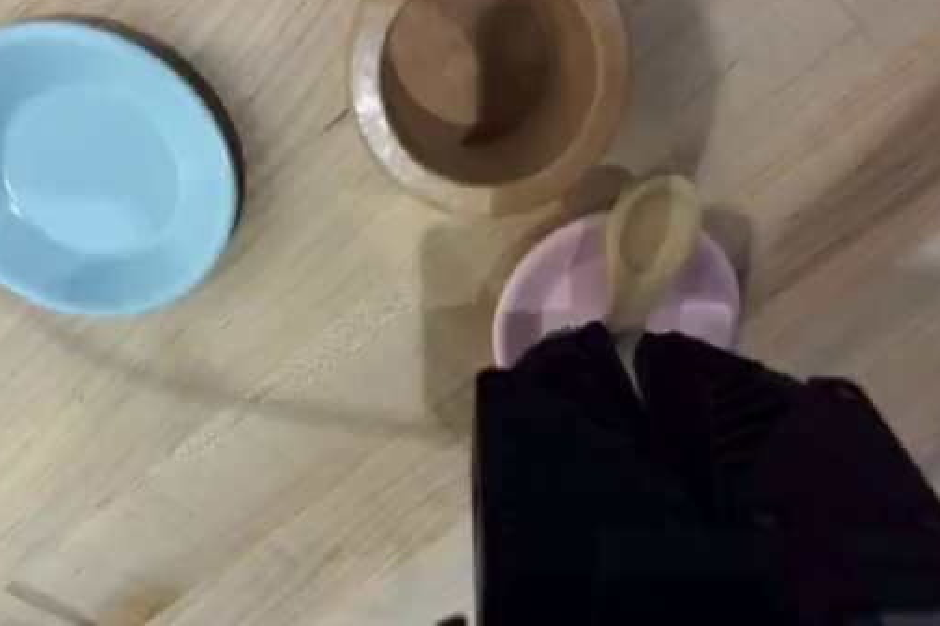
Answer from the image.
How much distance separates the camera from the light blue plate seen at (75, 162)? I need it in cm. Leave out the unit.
18.5

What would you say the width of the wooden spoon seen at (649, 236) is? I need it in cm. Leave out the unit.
2.6

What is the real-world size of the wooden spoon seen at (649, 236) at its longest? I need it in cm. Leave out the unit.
4.2

